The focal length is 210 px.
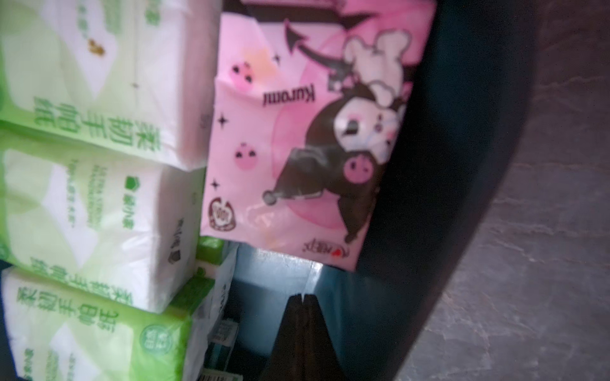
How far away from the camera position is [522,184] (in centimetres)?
10.7

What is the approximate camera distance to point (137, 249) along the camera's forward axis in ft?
0.221

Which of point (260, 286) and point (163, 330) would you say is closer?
point (163, 330)

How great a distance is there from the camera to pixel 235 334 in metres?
0.135

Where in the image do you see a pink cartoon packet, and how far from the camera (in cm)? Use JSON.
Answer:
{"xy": [290, 138], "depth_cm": 5.4}

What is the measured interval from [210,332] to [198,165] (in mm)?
91

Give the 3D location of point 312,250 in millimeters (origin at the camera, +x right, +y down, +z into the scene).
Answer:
(3, 17, 61)

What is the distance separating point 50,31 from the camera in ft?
0.175

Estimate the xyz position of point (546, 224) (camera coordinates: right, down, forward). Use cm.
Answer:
(12.6, 1.8, 11.0)

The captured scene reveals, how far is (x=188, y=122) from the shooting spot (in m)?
0.058

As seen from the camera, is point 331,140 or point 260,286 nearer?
point 331,140

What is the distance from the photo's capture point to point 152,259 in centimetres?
7.0

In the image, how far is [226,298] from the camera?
0.426 feet

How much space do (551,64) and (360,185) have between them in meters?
0.114

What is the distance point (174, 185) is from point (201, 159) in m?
0.014

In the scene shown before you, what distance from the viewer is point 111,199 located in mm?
64

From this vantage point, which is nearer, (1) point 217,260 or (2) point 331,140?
(2) point 331,140

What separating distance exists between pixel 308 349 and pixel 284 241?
0.034 m
